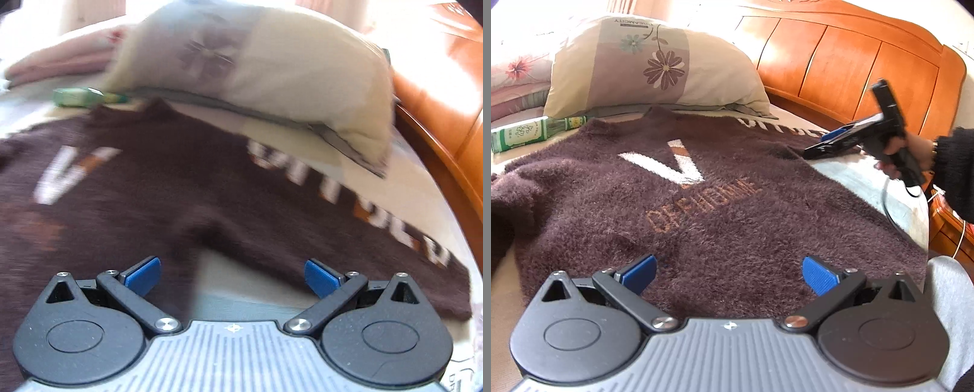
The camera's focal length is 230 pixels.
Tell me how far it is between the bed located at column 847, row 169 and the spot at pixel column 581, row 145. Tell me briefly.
Just about 53 centimetres.

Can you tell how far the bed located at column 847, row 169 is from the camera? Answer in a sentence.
Its depth is about 46 centimetres.

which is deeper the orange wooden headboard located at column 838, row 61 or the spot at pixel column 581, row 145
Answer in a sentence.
It's the orange wooden headboard located at column 838, row 61.

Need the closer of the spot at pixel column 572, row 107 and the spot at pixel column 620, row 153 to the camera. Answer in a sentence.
The spot at pixel column 620, row 153 is in front.

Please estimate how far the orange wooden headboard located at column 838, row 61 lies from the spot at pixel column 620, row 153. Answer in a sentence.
It's about 88 centimetres.

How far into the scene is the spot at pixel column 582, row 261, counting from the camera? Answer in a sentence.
That's 14 centimetres.

